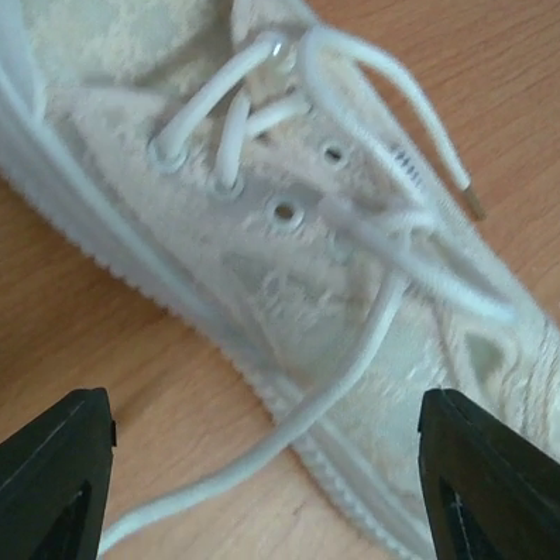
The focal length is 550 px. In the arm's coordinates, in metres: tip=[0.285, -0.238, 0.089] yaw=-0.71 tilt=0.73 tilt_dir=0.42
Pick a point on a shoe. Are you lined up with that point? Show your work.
Shoe: pixel (137, 69)
Where the gripper would land if it went straight down: (172, 389)
Gap right in the picture ≈ -0.020 m
Gap up in the picture ≈ 0.084 m
Picture right, in the arm's axes = (cos(yaw), sin(yaw)) = (cos(-0.71), sin(-0.71)) = (0.758, -0.652)
Picture up, in the arm's axes = (-sin(yaw), cos(yaw)) = (0.652, 0.758)
Move = gap right × picture right + gap up × picture up = -0.020 × (0.758, -0.652) + 0.084 × (0.652, 0.758) = (0.040, 0.077) m
Target = tip + move = (0.285, -0.238) + (0.040, 0.077) = (0.325, -0.161) m
Distance to move = √(0.040² + 0.077²) = 0.087 m
Lined up (within 0.02 m)? 0.087 ≥ 0.02, so no
